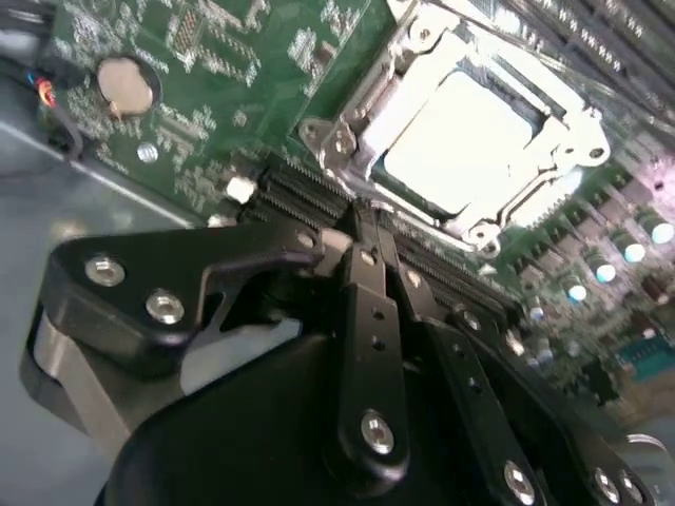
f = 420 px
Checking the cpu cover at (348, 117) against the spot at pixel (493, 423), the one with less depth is the spot at pixel (493, 423).
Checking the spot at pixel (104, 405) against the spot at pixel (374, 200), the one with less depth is the spot at pixel (104, 405).
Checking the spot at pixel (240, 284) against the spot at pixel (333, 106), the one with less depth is the spot at pixel (240, 284).
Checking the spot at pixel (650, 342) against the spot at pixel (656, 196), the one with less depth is the spot at pixel (656, 196).
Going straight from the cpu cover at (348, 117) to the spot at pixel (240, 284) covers 8 cm.
